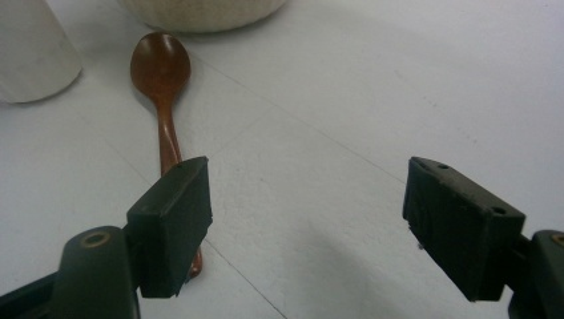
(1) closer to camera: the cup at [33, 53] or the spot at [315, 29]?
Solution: cup at [33, 53]
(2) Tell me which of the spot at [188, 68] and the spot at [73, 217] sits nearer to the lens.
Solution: spot at [73, 217]
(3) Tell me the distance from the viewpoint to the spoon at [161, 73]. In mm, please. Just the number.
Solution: 196
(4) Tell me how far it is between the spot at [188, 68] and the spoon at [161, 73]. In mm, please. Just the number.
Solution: 19
